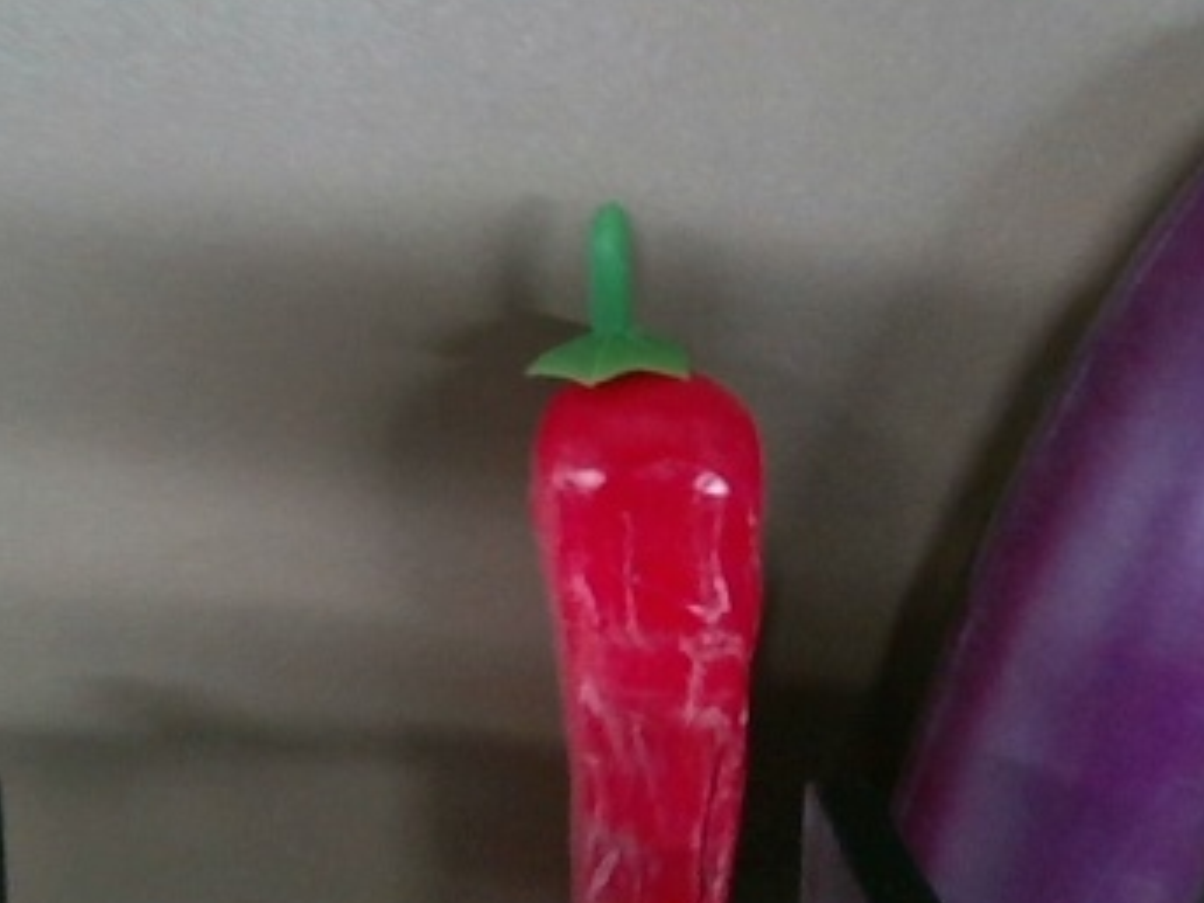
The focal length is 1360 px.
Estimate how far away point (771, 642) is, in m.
0.20
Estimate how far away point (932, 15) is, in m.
0.18
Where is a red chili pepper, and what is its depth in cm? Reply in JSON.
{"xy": [645, 768], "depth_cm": 17.1}
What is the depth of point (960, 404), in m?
0.19
